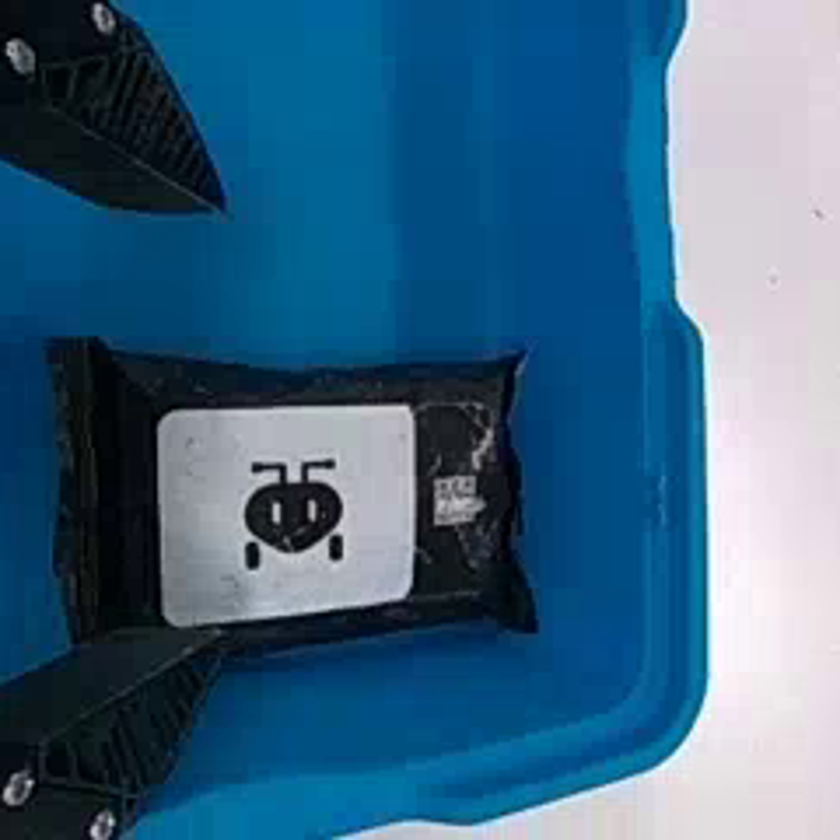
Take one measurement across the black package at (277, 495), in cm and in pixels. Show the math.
Real size ~ 12.1 cm
Edge pixels: (61, 495), (516, 495)
Size in pixels = 516 - 61 = 455 px
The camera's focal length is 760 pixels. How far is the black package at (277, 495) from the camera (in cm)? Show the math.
Depth = focal length * real size / size in pixels = 760 * 12.1 / 455 = 20.2 cm
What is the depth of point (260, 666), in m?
0.21
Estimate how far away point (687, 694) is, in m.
0.20
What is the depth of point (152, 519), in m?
0.18
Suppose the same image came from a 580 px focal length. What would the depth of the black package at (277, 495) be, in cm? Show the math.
Depth = focal length * real size / size in pixels = 580 * 12.1 / 455 = 15.4 cm
